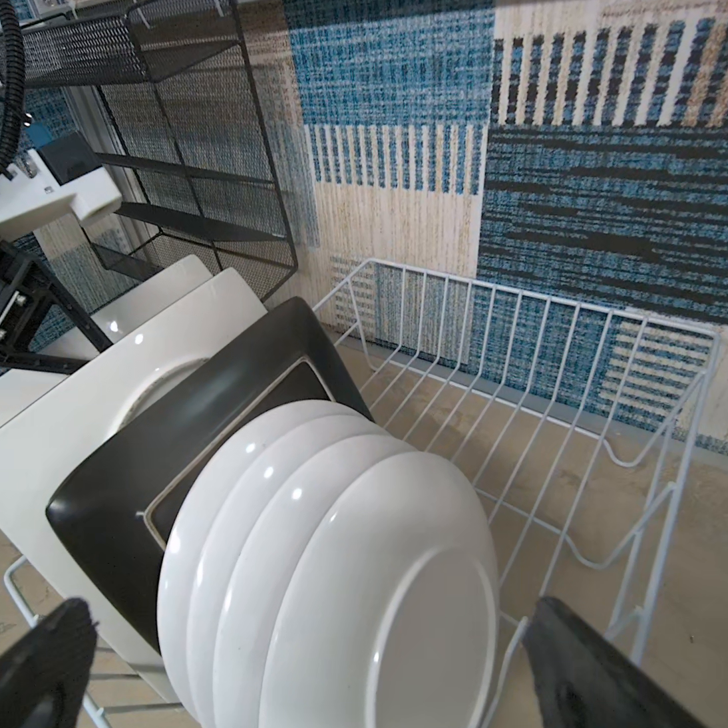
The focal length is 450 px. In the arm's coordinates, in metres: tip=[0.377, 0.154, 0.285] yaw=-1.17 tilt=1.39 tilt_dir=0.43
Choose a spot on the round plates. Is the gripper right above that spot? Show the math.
Round plates: pixel (371, 602)
Spot straight below the gripper: below the picture
Gap right in the picture ≈ 0.013 m
Gap up in the picture ≈ 0.059 m
Picture right, in the arm's axes = (cos(yaw), sin(yaw)) = (cos(-1.17), sin(-1.17)) = (0.390, -0.921)
Picture up, in the arm's axes = (-sin(yaw), cos(yaw)) = (0.921, 0.390)
Move = gap right × picture right + gap up × picture up = 0.013 × (0.390, -0.921) + 0.059 × (0.921, 0.390) = (0.059, 0.011) m
New position = tip + move = (0.377, 0.154) + (0.059, 0.011) = (0.436, 0.165) m
Distance to move = √(0.059² + 0.011²) = 0.060 m
Lined up (within 0.02 m)? 0.060 ≥ 0.02, so no
